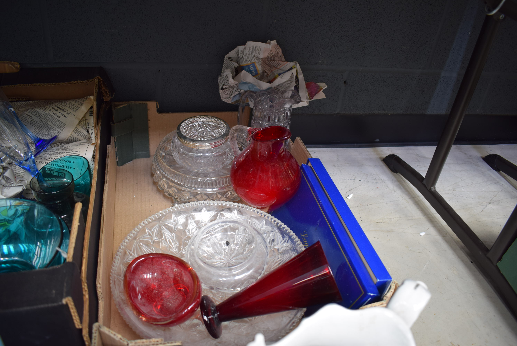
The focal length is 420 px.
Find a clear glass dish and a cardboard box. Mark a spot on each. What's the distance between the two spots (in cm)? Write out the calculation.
Clear glass dish: pixel (188, 178), depth ≈ 75.5 cm
Cardboard box: pixel (140, 203), depth ≈ 79.6 cm
Offset in the image plane ≈ 10.8 cm
Depth offset = 79.6 − 75.5 = 4.1 cm
Straight-line distance = √(offset in the image plane² + depth offset²) = √(10.8² + 4.1²) = 11.6 cm
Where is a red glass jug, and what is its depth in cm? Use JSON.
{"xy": [263, 166], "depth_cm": 67.7}
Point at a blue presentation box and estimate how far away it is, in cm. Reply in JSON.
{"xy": [335, 236], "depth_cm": 61.3}
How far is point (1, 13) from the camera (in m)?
0.762
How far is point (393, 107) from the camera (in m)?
1.143
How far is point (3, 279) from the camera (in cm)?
43.6
